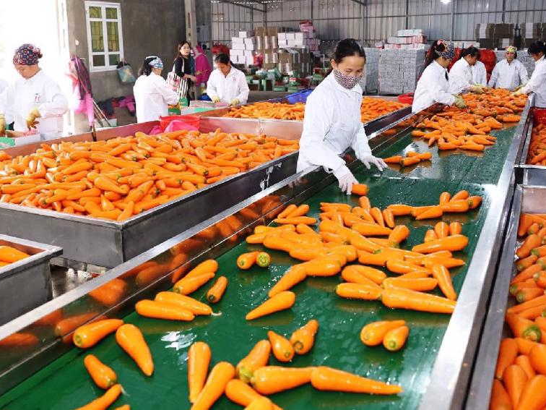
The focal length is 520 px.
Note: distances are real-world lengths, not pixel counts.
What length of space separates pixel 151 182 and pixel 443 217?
1.77m

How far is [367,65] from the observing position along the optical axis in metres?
15.0

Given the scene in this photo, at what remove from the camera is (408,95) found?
8435 mm

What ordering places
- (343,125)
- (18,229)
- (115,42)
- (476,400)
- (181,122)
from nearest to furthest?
(476,400) → (18,229) → (343,125) → (181,122) → (115,42)

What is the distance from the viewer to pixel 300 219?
96.1 inches

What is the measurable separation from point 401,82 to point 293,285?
45.0 feet

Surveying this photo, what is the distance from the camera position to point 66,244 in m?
2.79

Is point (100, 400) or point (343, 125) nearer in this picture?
point (100, 400)

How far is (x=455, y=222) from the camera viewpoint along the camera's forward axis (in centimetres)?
240

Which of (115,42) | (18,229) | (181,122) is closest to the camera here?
(18,229)

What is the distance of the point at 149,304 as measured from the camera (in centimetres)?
169

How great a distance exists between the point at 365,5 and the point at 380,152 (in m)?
16.9

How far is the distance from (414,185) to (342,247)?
1.34 meters

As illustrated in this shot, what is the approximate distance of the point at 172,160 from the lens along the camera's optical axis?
380 centimetres

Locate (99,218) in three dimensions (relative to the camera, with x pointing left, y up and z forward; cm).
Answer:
(95, -7, 282)

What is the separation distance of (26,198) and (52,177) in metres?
0.32

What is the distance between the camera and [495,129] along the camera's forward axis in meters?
5.08

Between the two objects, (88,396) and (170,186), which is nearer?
(88,396)

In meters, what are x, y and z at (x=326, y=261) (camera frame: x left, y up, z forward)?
(-0.20, -0.21, 1.90)

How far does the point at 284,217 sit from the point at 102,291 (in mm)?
1086

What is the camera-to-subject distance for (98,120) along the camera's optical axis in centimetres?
908

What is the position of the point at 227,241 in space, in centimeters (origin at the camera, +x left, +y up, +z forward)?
(20, -16, 221)

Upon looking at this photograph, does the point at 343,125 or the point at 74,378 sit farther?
the point at 343,125
